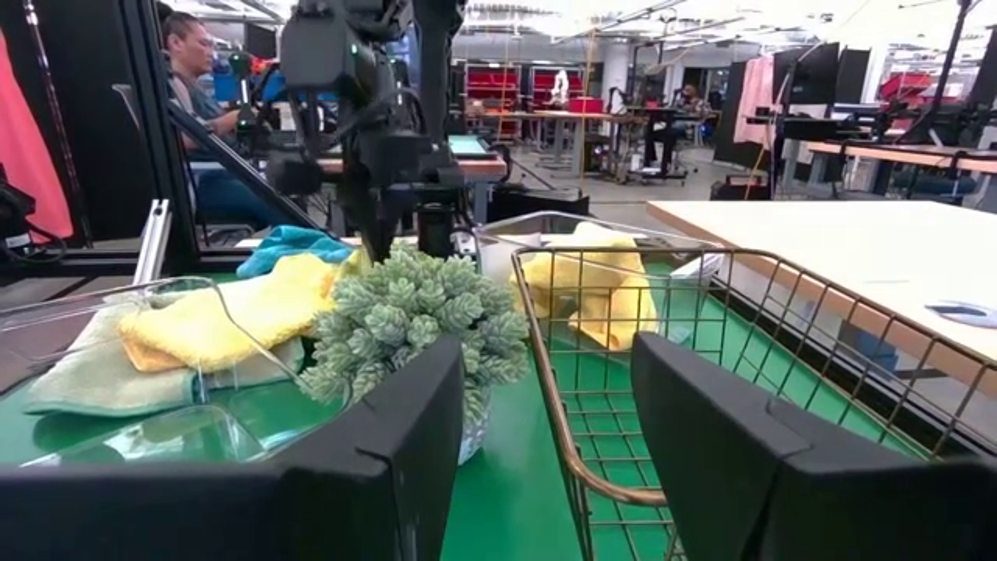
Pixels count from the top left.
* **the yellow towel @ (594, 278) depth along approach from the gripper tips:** 38.5 cm
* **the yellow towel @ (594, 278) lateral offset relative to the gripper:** Right 8.5 cm
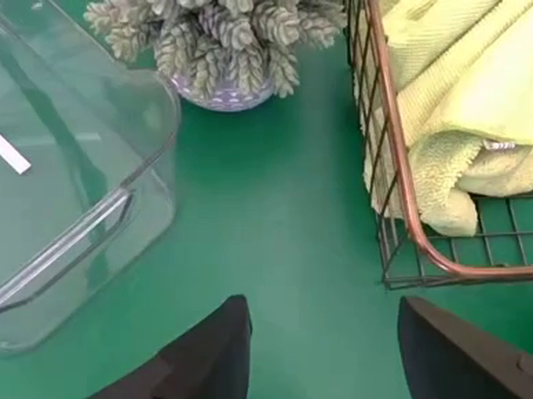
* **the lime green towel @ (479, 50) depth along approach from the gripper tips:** 16.8 cm
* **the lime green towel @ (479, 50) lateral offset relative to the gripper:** Right 9.5 cm
